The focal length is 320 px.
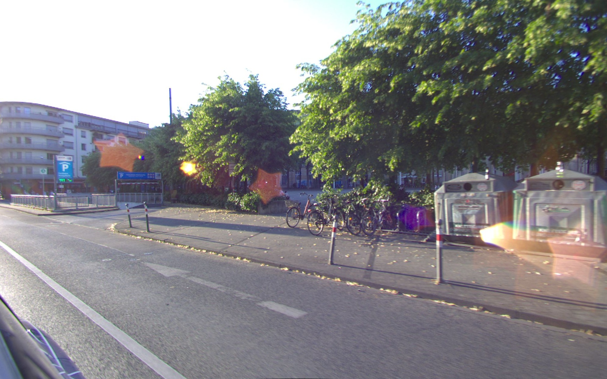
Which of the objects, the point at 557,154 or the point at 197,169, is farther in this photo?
the point at 197,169

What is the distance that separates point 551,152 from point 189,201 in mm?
24429

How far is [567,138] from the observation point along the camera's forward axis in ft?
22.7

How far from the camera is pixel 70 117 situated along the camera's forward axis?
68613 millimetres

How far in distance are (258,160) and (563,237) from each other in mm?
13046

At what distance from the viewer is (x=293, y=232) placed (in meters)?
9.89

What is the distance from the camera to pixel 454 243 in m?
7.30

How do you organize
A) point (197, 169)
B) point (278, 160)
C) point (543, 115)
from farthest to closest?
1. point (197, 169)
2. point (278, 160)
3. point (543, 115)

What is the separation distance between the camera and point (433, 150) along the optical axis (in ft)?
29.1

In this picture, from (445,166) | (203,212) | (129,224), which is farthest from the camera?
(203,212)

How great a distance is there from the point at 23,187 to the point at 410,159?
72637 mm

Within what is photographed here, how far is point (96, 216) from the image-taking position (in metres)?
19.4

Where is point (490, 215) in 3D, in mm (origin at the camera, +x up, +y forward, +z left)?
(-556, 6619, -4019)

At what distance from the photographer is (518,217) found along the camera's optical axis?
20.5 feet

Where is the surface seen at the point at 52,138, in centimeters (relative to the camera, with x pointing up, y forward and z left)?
(1003, 6455, 5050)

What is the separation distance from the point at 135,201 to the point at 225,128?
19355 mm

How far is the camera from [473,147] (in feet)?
31.8

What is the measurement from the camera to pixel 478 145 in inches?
312

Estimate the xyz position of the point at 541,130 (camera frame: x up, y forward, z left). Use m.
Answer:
(1.35, 7.59, -5.84)

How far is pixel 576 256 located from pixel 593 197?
1094 mm

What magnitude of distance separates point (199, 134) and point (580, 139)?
17.7 meters

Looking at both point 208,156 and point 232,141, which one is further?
point 208,156

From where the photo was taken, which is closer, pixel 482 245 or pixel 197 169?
pixel 482 245
